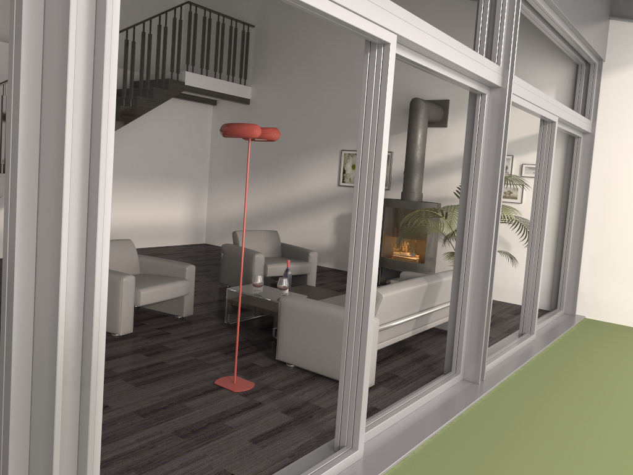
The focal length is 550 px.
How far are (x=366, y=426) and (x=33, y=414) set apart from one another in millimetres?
2065

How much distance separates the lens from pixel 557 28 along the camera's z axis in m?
5.14

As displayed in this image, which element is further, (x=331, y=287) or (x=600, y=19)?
(x=331, y=287)

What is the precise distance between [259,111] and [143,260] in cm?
497

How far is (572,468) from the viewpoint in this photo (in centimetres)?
299

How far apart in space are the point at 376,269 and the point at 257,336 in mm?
2455

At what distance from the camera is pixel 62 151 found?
1.40m

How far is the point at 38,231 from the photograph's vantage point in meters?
1.48

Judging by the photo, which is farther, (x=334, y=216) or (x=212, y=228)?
(x=212, y=228)

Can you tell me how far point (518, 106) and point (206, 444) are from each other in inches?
134

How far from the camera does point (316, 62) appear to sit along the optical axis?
906cm

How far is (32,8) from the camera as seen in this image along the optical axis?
55.9 inches

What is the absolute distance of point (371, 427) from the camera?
3133 mm

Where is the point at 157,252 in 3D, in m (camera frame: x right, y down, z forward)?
(-2.68, 0.61, 9.25)

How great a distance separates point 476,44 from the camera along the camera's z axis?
4021 millimetres

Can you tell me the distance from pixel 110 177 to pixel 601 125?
644 centimetres

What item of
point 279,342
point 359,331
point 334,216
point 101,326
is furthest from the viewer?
point 334,216

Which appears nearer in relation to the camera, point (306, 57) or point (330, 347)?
point (330, 347)

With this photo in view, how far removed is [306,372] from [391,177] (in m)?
4.63

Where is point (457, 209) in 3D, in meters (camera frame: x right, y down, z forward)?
(1.76, -0.09, 6.83)

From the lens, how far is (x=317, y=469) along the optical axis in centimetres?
265

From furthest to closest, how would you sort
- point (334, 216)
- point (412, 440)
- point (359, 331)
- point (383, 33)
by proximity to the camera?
point (334, 216) → point (412, 440) → point (359, 331) → point (383, 33)

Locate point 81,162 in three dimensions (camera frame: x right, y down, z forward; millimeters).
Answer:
(-637, -145, 1487)
